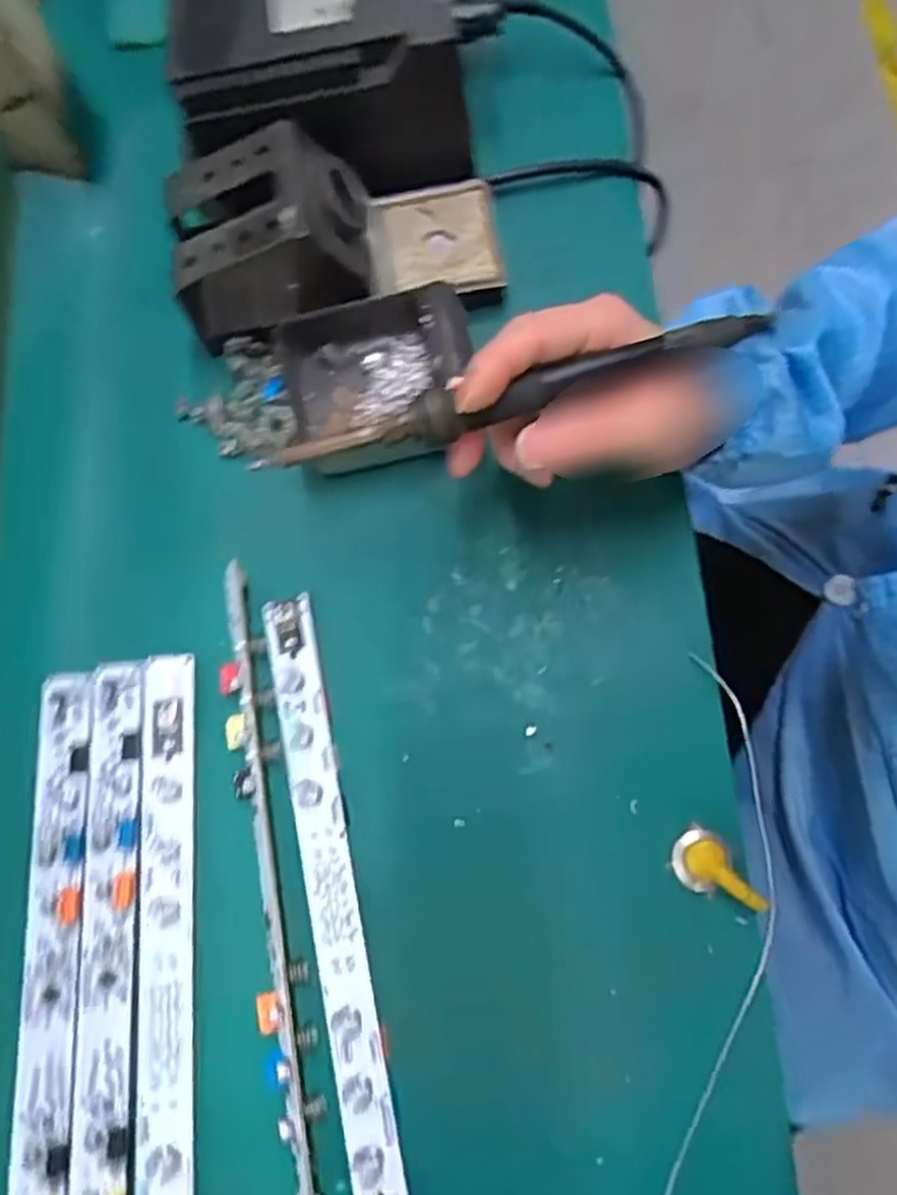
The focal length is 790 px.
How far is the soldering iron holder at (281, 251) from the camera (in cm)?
39.2
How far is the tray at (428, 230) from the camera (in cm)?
41.6
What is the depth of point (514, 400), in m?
0.30
